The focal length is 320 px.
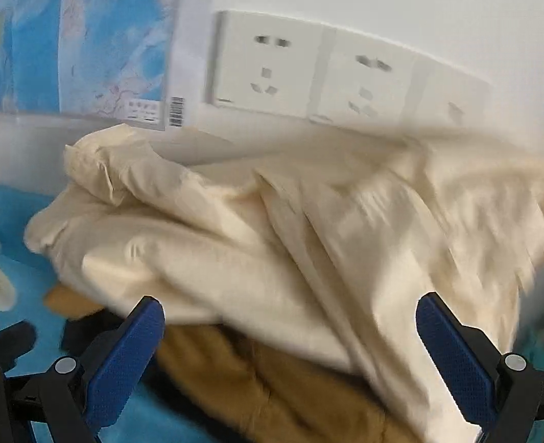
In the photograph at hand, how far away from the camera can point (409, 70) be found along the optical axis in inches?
8.20

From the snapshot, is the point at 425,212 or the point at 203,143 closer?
the point at 425,212

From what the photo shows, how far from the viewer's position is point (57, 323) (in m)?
0.226

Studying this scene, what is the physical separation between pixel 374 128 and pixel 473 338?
19.9 centimetres

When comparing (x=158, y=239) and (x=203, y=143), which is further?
(x=203, y=143)

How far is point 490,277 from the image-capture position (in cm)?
18.2

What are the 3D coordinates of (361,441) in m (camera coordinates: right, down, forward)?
(0.053, 0.135, 0.150)

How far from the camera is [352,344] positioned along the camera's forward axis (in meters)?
0.166

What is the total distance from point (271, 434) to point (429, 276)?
13.4cm

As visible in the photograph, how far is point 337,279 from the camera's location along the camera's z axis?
7.12 inches

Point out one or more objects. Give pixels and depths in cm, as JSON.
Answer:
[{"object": "cream garment", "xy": [288, 248], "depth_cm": 19.6}]

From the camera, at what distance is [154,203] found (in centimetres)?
19.7

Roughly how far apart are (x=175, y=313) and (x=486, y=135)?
28.5cm

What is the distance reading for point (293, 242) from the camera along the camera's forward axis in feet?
0.638

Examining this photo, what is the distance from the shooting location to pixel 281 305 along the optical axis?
179 millimetres

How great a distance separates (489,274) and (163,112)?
287 millimetres

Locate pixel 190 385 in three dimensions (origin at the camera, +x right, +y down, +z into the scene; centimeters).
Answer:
(-5.0, 9.9, 16.6)
